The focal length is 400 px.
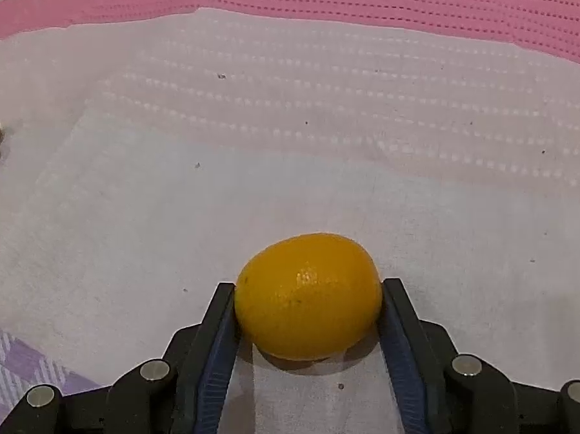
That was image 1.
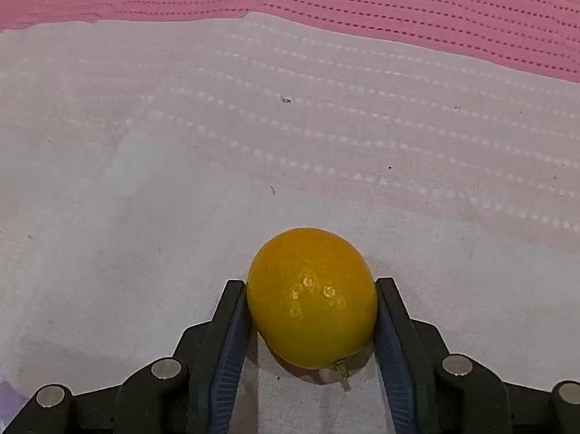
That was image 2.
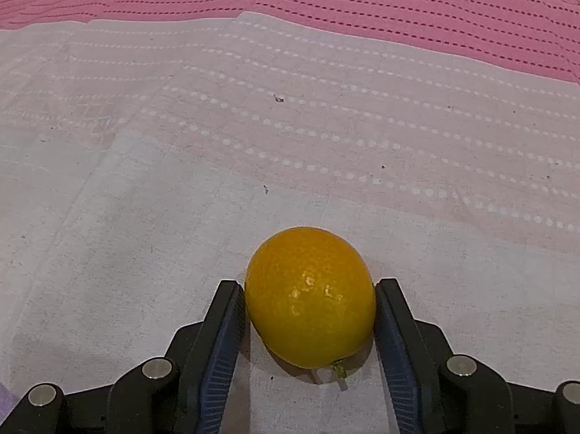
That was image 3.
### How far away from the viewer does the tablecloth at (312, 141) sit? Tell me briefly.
Somewhere near 6.8 inches.

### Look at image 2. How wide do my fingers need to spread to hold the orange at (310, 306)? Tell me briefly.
Just about 1.3 inches.

